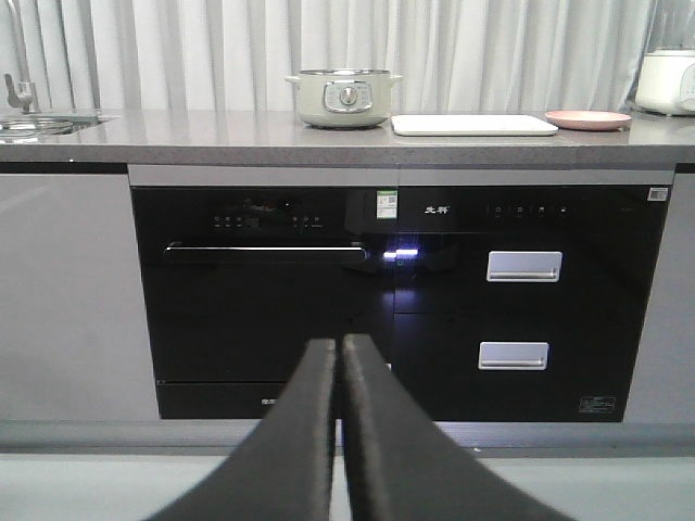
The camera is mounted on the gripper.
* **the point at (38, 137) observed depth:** 1241 millimetres.
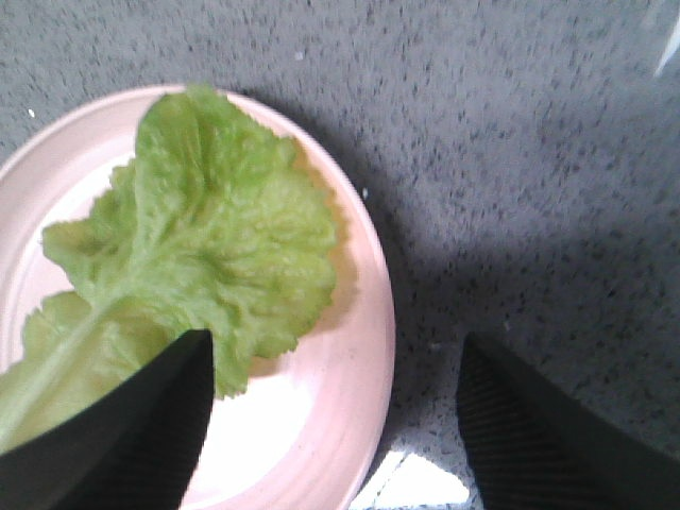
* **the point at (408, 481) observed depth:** 190 millimetres.
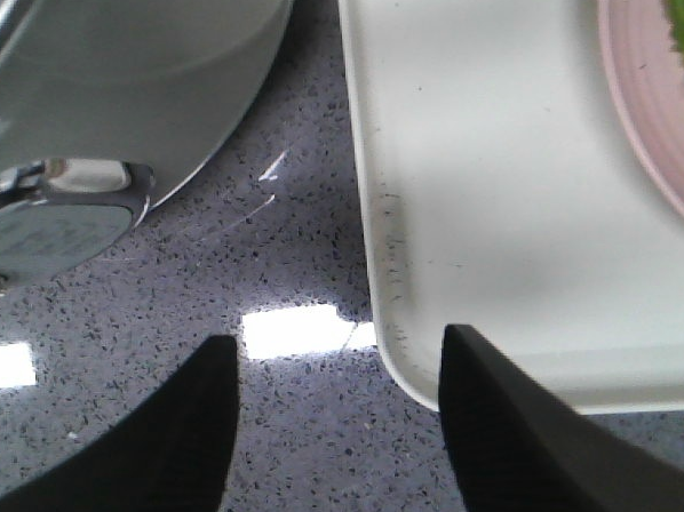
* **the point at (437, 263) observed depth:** 210 millimetres.
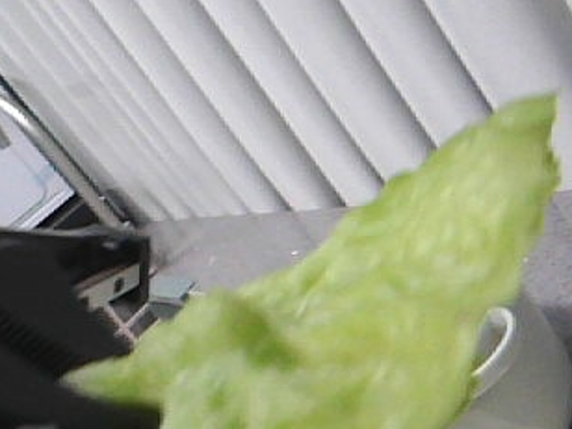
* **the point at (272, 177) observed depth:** 1331 millimetres.
